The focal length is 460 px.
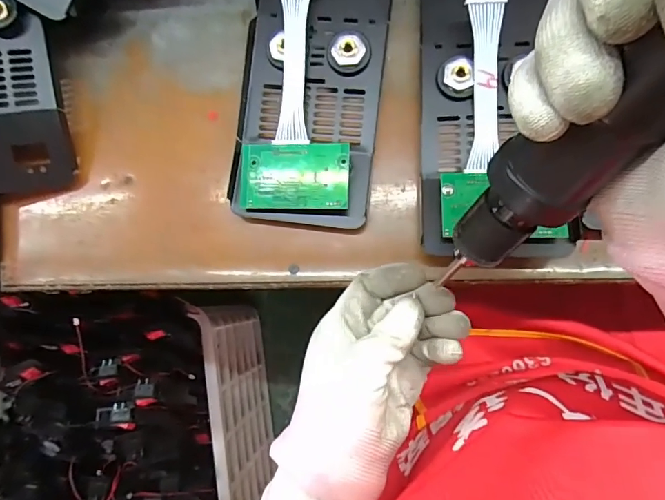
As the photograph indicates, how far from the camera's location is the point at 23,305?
704 millimetres

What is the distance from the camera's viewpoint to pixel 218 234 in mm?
339

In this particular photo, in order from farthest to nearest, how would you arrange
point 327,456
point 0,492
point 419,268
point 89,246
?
point 0,492 → point 89,246 → point 419,268 → point 327,456

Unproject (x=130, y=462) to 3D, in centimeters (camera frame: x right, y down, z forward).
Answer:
(-30.2, 31.6, 67.9)

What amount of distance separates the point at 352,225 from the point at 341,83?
10.2 cm

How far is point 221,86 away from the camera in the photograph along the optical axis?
0.343 m

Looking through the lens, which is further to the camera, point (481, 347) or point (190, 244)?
point (481, 347)

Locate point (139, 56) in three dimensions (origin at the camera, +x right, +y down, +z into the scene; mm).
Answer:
(-150, -150, 355)

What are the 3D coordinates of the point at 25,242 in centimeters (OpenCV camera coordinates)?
(-23.9, -0.6, 35.4)

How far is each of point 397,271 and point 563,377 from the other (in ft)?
0.482

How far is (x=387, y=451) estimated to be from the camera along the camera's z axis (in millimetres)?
261

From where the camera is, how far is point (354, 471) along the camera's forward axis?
244 mm

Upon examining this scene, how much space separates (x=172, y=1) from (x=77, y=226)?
18.8cm

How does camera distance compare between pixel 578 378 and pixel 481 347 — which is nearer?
pixel 578 378

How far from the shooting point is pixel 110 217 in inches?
13.38

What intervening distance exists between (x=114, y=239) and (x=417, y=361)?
23.3 cm

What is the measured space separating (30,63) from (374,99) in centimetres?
24.7

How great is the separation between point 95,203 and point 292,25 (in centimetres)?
19.6

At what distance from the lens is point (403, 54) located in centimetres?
34.2

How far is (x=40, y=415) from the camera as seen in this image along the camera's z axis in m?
0.743

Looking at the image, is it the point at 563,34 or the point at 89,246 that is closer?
the point at 563,34

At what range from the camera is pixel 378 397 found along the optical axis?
24.6 cm

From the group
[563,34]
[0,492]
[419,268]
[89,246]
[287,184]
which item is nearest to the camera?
[563,34]
